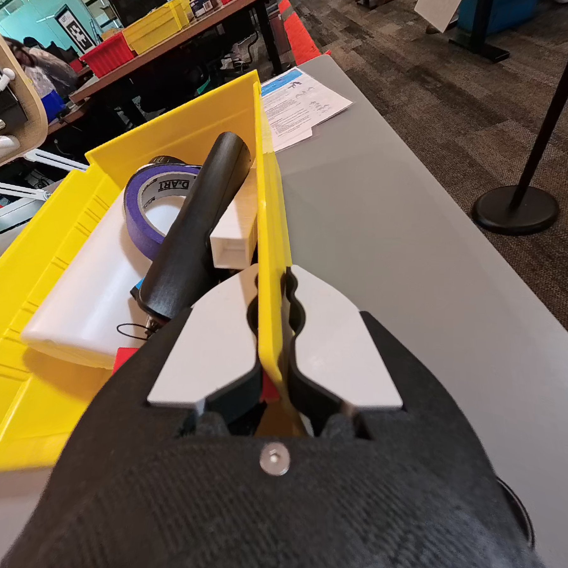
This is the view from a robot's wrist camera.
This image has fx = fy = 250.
Pixel (53, 111) is how far from the camera (m)? A rough figure will do. Digits only.
1.5

What's the range from the camera to pixel (477, 152) (m)? A rough figure will do. Digits only.
1.2

From the viewpoint of this shot, is pixel (306, 49) under 5.4 meters away?
Yes.

Of pixel (376, 78) and pixel (525, 177), is the latter farther from the camera?
No.

Tell me how far into the scene pixel (96, 243) sits, measured from the camera. (Unit: m) A rough figure will do. Digits only.
0.2

is pixel (331, 264) closer than 0.3 meters to the camera
Yes.

